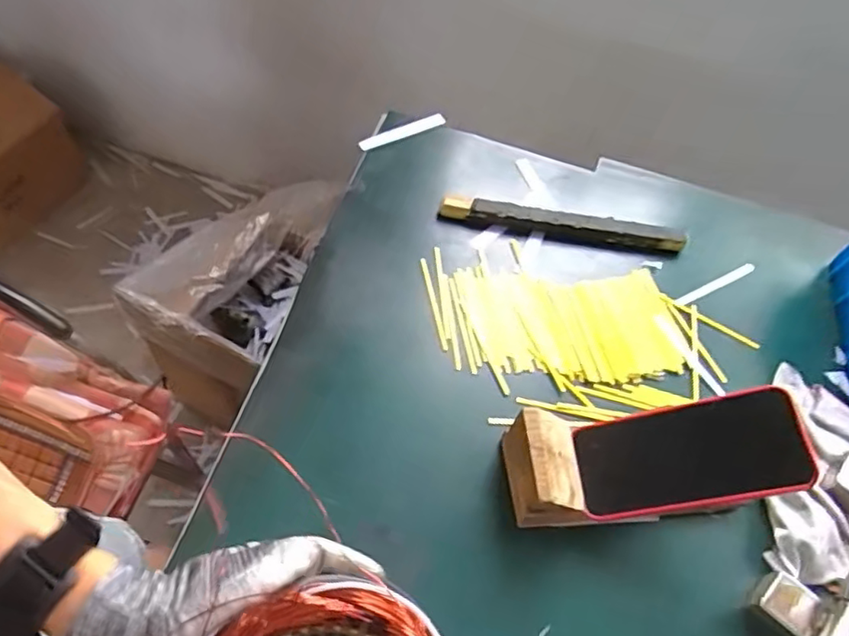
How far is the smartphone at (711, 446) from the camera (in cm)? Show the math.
Opposite edges: (580, 482), (808, 434)
Physical size across the line of sight ≈ 18.4 cm
Size in the image = √((808 − 580)² + (482 − 434)²) = 233 px
Focal length ≈ 610 px
Distance from the camera = focal length × physical size ÷ size in the image = 610 × 18.4 ÷ 233 = 48.2 cm
